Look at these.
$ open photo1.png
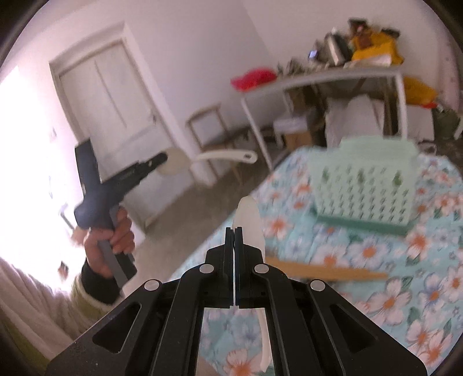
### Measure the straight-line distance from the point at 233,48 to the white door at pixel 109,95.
About 58.6 inches.

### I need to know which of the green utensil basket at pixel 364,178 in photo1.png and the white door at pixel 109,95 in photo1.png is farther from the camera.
The white door.

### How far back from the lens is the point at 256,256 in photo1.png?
About 3.6 inches.

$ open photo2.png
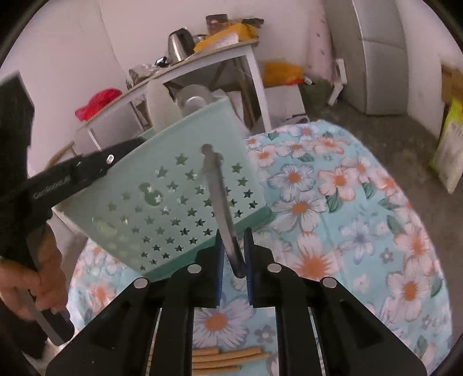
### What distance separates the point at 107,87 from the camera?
About 55.9 inches.

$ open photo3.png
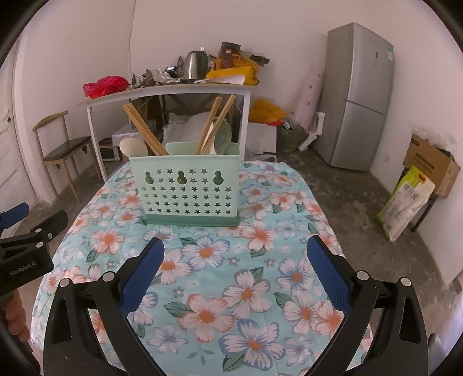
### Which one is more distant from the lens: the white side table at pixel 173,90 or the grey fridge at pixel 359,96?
The grey fridge.

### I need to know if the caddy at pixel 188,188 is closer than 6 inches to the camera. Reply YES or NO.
NO.

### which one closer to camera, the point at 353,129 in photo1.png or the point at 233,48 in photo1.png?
The point at 353,129 in photo1.png.

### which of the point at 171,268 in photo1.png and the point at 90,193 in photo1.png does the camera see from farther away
The point at 171,268 in photo1.png.

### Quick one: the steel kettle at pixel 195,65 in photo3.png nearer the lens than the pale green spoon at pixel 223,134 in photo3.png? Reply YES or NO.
NO.

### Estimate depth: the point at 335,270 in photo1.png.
About 8.4 inches.

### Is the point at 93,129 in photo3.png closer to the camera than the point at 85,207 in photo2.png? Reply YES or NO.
NO.

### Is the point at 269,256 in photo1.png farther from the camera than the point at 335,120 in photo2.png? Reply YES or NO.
NO.

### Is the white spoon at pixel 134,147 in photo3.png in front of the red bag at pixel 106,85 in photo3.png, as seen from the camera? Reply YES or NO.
YES.

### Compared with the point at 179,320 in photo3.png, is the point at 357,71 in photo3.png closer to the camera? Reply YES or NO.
NO.

